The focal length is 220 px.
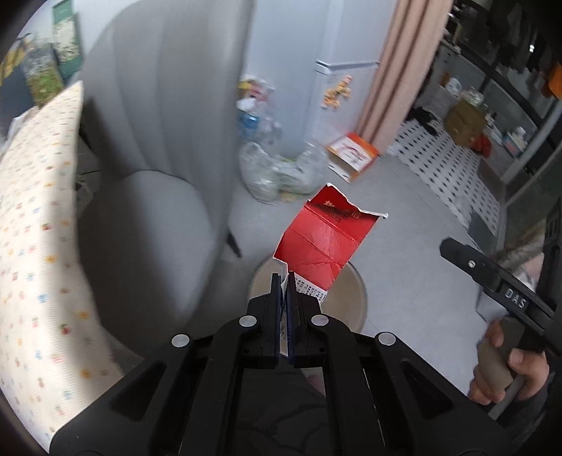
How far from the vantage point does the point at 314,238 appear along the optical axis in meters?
0.14

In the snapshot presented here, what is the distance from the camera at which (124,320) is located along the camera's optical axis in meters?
0.31

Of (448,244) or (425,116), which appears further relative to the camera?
(425,116)

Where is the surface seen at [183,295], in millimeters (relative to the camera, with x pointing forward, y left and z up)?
(357, 180, -132)

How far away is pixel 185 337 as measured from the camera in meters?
0.07

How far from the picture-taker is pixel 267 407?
18.7 centimetres

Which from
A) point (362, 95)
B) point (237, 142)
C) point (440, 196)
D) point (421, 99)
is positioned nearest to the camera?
point (237, 142)

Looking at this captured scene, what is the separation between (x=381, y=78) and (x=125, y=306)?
131.3 cm

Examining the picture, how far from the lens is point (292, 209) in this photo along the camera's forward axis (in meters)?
0.98

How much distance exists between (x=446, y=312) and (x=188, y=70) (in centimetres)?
133.2

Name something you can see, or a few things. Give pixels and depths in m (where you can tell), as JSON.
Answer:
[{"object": "torn red carton", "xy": [325, 238], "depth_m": 0.140}, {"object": "round cream bin", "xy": [351, 298], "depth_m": 0.449}, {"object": "patterned cloth", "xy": [38, 228]}]

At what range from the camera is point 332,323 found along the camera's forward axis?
0.245 ft

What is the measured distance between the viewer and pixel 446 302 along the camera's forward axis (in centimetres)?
81.9

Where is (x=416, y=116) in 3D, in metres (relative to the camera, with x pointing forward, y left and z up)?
(1.628, -1.336, 1.067)

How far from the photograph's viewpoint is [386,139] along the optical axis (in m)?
1.06

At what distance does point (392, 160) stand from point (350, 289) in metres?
1.13

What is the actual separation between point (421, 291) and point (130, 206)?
1.17 meters

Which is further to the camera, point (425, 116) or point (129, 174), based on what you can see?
point (425, 116)
